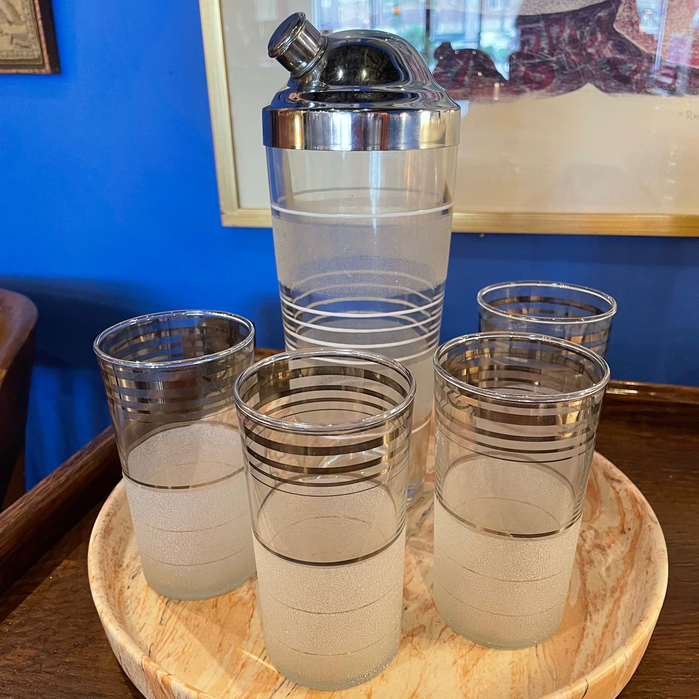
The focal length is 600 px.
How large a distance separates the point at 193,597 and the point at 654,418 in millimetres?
468

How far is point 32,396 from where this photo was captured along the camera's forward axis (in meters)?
0.90

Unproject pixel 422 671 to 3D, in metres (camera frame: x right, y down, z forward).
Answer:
(0.04, 0.18, 0.34)

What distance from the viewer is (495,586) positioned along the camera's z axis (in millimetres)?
339

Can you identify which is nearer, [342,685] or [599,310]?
[342,685]

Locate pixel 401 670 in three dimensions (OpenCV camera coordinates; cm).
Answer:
(3, 18, 34)

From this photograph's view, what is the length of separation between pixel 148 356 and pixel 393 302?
178 millimetres

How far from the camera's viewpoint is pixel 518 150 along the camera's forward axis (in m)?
0.60

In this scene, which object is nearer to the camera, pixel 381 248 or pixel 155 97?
pixel 381 248

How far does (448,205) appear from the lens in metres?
0.44

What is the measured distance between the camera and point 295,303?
1.48ft

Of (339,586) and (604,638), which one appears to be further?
(604,638)

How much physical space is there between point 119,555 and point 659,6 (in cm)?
65

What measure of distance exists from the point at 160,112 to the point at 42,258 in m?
0.27

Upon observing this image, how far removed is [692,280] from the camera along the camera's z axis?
0.63m

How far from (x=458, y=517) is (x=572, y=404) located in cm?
9

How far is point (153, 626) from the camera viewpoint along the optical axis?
0.37 meters

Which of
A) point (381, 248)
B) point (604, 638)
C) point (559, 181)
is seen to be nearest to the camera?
point (604, 638)

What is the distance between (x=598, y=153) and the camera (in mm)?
589

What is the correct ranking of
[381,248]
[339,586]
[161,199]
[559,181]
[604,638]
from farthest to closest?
1. [161,199]
2. [559,181]
3. [381,248]
4. [604,638]
5. [339,586]

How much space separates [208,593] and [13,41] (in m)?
0.66

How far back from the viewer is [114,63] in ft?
2.24

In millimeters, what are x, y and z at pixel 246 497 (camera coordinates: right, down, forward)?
(-66, 95, 387)
